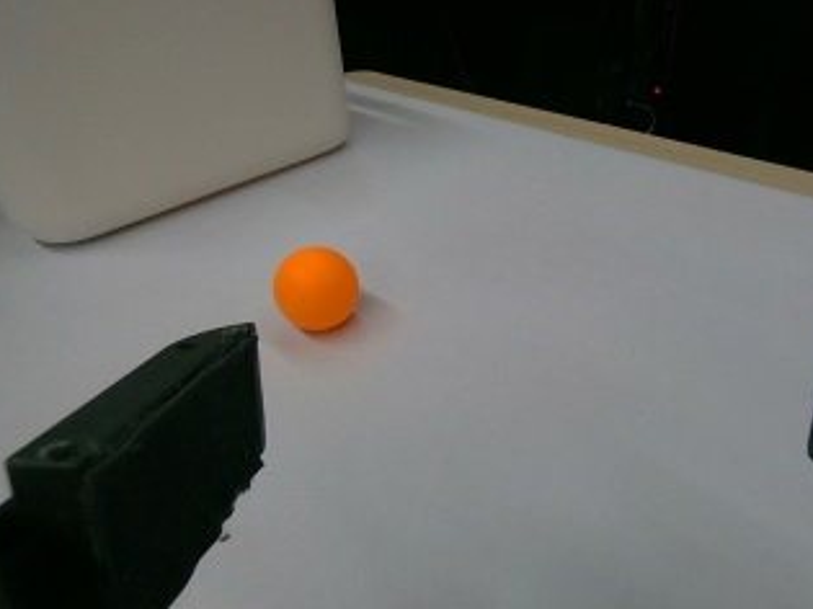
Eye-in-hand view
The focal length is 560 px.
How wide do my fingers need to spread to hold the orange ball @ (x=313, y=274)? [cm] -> 4
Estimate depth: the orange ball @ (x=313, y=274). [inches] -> 10
